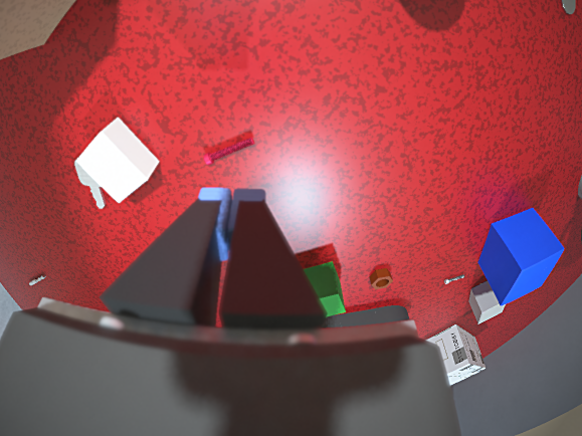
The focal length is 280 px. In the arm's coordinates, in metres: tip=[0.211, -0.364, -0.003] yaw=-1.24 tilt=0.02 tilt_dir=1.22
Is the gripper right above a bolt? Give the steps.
Bolt: at (227, 151)
Where the gripper would land: (245, 141)
Gap right in the image ~ -0.009 m
Gap up in the image ~ -0.005 m
Image right, in the arm's axes = (cos(yaw), sin(yaw)) = (cos(-1.24), sin(-1.24)) = (0.325, -0.946)
Image up, in the arm's axes = (-sin(yaw), cos(yaw)) = (0.946, 0.325)
Move = gap right * image right + gap up * image up = -0.009 * (0.325, -0.946) + (-0.005) * (0.946, 0.325) = (-0.008, 0.007) m
Goal = tip + move = (0.211, -0.364) + (-0.008, 0.007) = (0.203, -0.357) m
Length of the move = sqrt((-0.008)**2 + 0.007**2) = 0.011 m
Lined up (within 0.02 m)? 0.011 < 0.02, so yes
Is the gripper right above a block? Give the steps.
Block: at (118, 161)
Where the gripper would land: (245, 141)
Gap right in the image ~ -0.062 m
Gap up in the image ~ -0.002 m
Image right, in the arm's axes = (cos(yaw), sin(yaw)) = (cos(-1.24), sin(-1.24)) = (0.325, -0.946)
Image up, in the arm's axes = (-sin(yaw), cos(yaw)) = (0.946, 0.325)
Move = gap right * image right + gap up * image up = -0.062 * (0.325, -0.946) + (-0.002) * (0.946, 0.325) = (-0.022, 0.058) m
Goal = tip + move = (0.211, -0.364) + (-0.022, 0.058) = (0.189, -0.306) m
Length of the move = sqrt((-0.022)**2 + 0.058**2) = 0.062 m
Lined up (within 0.02 m)? 0.062 >= 0.02, so no
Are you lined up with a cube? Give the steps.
Cube: at (519, 255)
Where the gripper would land: (245, 141)
Gap right in the image ~ 0.197 m
Gap up in the image ~ -0.055 m
Image right, in the arm's axes = (cos(yaw), sin(yaw)) = (cos(-1.24), sin(-1.24)) = (0.325, -0.946)
Image up, in the arm's axes = (-sin(yaw), cos(yaw)) = (0.946, 0.325)
Move = gap right * image right + gap up * image up = 0.197 * (0.325, -0.946) + (-0.055) * (0.946, 0.325) = (0.012, -0.204) m
Goal = tip + move = (0.211, -0.364) + (0.012, -0.204) = (0.223, -0.568) m
Length of the move = sqrt(0.012**2 + (-0.204)**2) = 0.204 m
Lined up (within 0.02 m)? 0.204 >= 0.02, so no
